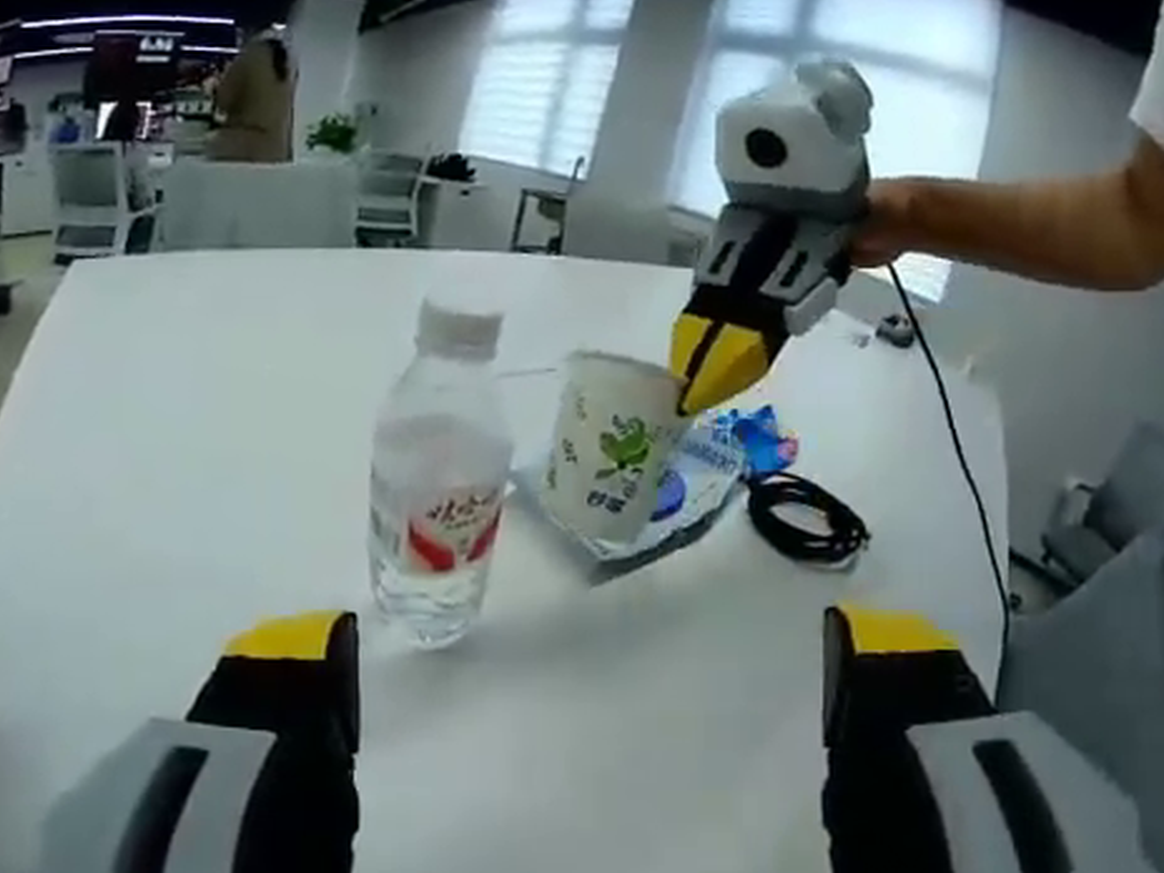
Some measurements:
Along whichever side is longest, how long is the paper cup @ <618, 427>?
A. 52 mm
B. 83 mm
B. 83 mm
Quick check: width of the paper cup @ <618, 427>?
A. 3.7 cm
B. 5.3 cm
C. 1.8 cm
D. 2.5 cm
B. 5.3 cm
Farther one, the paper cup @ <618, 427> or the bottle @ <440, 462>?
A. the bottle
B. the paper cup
B. the paper cup
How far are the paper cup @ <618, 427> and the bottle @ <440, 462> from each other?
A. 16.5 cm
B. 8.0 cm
B. 8.0 cm
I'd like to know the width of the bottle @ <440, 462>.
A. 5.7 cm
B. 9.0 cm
A. 5.7 cm
